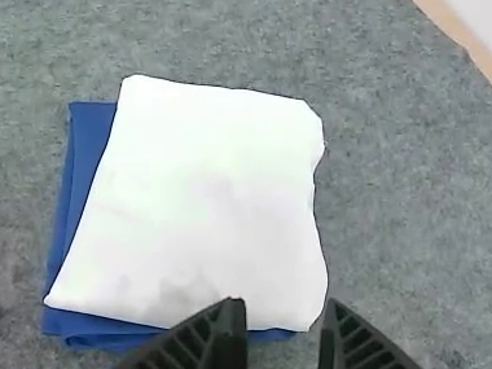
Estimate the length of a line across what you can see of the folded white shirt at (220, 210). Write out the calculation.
True span ≈ 12.0 cm
Edges: (89, 193), (316, 224)
Span in pixels = √((316 − 89)² + (224 − 193)²) = 229 px
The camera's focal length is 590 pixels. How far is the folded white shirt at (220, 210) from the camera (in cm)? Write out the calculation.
Distance = focal length × true span / span in pixels = 590 × 12.0 / 229 = 30.9 cm
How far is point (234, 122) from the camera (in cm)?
32.5
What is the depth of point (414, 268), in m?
0.359
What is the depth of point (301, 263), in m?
0.305
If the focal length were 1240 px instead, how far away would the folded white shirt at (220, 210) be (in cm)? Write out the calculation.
Distance = focal length × true span / span in pixels = 1240 × 12.0 / 229 = 65.0 cm
